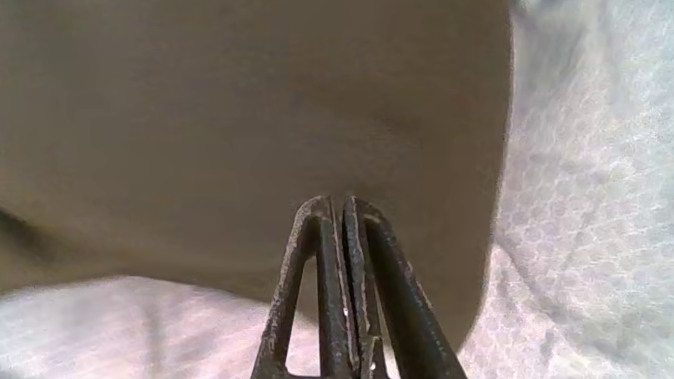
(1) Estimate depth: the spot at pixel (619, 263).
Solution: 24.4cm from the camera.
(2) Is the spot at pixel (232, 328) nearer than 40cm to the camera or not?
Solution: Yes
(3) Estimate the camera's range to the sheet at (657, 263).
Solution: Estimated at 24.0cm.
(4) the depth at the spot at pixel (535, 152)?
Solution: 25.3cm from the camera.
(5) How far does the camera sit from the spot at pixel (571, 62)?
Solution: The depth is 25.1cm.
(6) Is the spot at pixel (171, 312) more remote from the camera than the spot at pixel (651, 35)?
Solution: Yes
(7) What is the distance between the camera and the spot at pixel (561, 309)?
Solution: 24.9cm from the camera.
